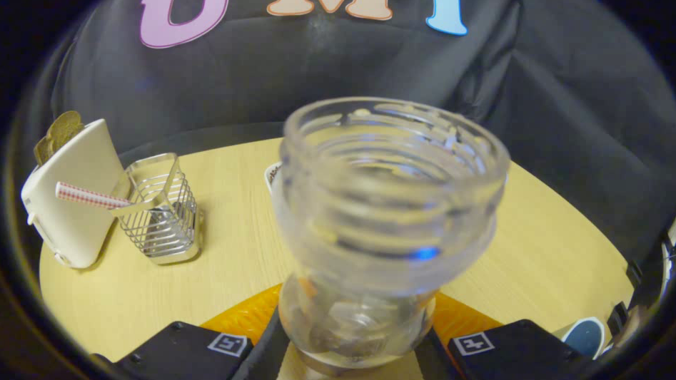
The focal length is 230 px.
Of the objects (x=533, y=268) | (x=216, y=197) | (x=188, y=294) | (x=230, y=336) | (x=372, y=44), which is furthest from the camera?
(x=372, y=44)

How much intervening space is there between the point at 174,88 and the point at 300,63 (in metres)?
0.331

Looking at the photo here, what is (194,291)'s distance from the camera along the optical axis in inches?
6.81

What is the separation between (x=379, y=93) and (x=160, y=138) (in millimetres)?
631

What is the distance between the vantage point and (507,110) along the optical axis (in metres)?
0.756

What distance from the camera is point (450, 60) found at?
23.86 inches

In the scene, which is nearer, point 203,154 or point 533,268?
point 533,268

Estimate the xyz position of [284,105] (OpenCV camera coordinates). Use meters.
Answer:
(-0.142, -0.251, 0.560)

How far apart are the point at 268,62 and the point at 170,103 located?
276 millimetres

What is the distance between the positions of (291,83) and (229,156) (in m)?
0.282

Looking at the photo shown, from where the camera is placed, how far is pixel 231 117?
0.533 m

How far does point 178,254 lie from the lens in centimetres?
18.8

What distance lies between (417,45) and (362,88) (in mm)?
252

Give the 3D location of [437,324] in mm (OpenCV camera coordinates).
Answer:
(44, 71, 83)

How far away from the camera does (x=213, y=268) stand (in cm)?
19.9

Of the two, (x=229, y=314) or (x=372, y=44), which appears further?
(x=372, y=44)

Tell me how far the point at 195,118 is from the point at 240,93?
5.40 inches

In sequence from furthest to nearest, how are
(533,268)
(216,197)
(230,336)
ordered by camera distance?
(216,197) → (533,268) → (230,336)

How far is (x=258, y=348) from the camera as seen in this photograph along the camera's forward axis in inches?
2.66

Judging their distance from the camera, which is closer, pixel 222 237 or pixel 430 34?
pixel 222 237

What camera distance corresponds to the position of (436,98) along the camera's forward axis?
2.249ft

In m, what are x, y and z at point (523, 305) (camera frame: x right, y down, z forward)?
(0.195, 0.143, 0.160)

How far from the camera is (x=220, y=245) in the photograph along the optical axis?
22.6 cm
